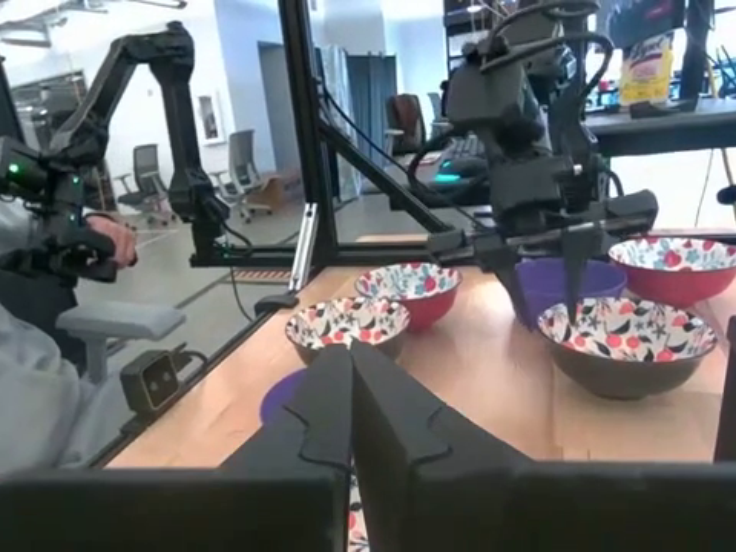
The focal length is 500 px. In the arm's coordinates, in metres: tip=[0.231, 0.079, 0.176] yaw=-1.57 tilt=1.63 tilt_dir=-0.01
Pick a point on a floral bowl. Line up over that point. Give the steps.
Floral bowl: pixel (641, 370)
Where the gripper would land: below the picture
Error right in the picture ≈ 0.215 m
Error up in the picture ≈ 0.220 m
Picture right, in the arm's axes = (cos(yaw), sin(yaw)) = (cos(-1.57), sin(-1.57)) = (0.001, -1.000)
Picture up, in the arm's axes = (-sin(yaw), cos(yaw)) = (1.000, 0.001)
Move = error right × picture right + error up × picture up = 0.215 × (0.001, -1.000) + 0.220 × (1.000, 0.001) = (0.220, -0.215) m
Target = tip + move = (0.231, 0.079) + (0.220, -0.215) = (0.451, -0.136) m
Length of the move = √(0.220² + (-0.215)²) = 0.308 m
Lined up to begin with (within 0.02 m)? 0.308 ≥ 0.02, so no
